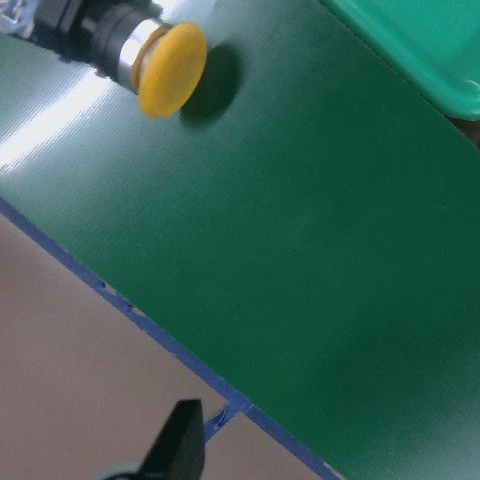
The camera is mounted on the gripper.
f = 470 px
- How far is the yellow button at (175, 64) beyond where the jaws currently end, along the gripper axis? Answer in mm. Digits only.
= 18
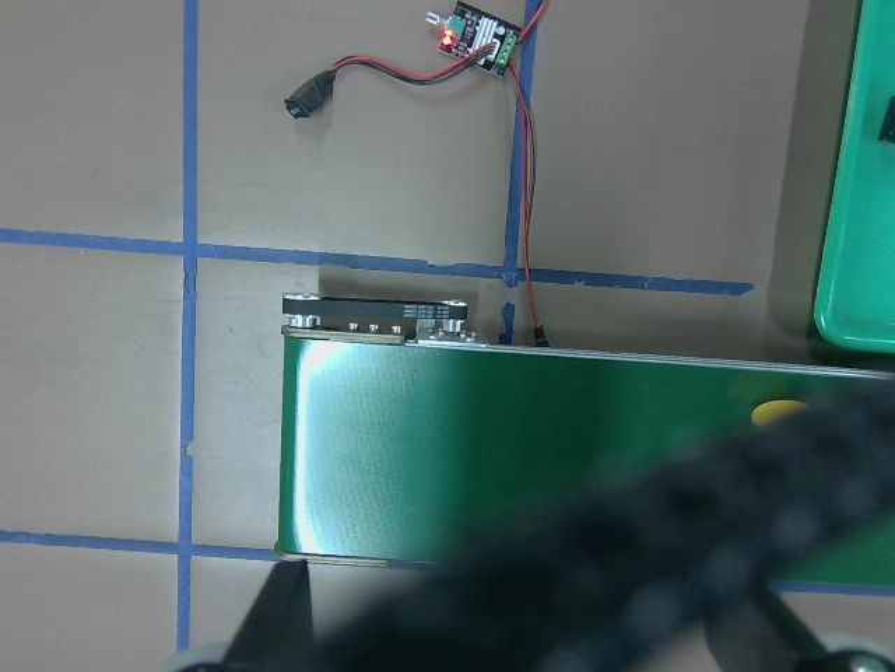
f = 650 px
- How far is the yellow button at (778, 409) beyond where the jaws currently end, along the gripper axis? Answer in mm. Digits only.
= 275
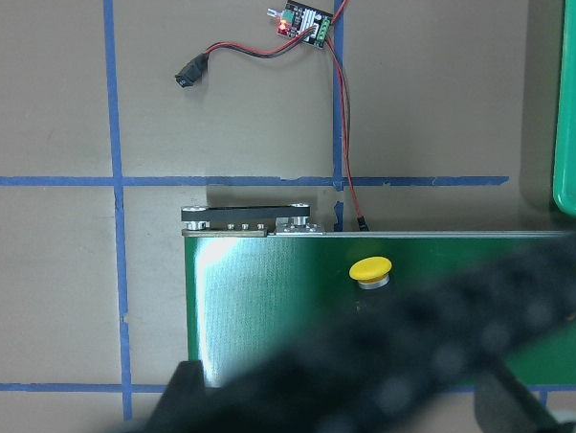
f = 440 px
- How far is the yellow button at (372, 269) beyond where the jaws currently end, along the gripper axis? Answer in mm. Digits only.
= 252
